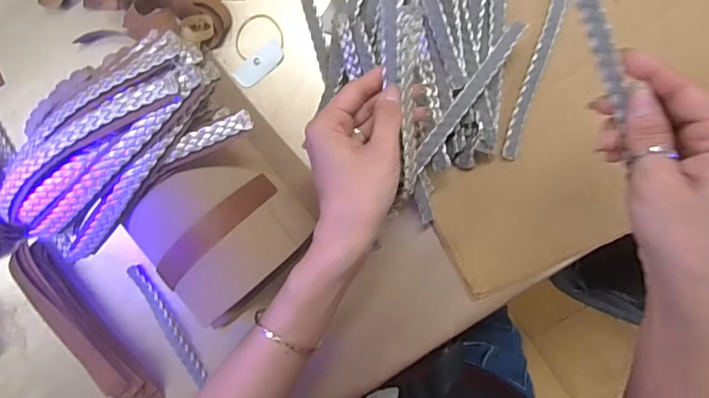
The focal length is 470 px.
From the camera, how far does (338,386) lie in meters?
0.431

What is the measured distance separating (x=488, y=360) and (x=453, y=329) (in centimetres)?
8.8

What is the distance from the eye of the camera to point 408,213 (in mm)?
416

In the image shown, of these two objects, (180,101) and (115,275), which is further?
(115,275)

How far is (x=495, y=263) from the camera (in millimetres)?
415

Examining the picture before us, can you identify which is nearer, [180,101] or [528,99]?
[180,101]

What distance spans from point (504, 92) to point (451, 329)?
0.208 m

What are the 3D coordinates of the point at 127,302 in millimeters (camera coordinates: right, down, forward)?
(-212, 96, 424)

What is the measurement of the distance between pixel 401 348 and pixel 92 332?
0.902 feet

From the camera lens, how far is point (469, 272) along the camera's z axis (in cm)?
41.6

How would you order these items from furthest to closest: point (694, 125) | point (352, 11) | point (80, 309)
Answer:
1. point (80, 309)
2. point (352, 11)
3. point (694, 125)

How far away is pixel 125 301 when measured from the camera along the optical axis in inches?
16.71

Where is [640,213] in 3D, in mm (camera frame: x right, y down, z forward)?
(160, 7, 283)

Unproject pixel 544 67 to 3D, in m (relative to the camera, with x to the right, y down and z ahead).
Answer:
(0.158, -0.111, 0.399)

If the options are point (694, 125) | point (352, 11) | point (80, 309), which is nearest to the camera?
point (694, 125)

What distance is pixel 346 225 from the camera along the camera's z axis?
1.011ft

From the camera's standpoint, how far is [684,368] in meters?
0.303

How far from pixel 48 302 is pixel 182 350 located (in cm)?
12.7

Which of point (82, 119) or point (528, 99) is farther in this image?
point (528, 99)

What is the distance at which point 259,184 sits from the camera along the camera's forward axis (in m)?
0.363

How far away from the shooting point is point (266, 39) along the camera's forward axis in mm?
411

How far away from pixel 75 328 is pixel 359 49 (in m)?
0.349

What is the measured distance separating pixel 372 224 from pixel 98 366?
0.288 m
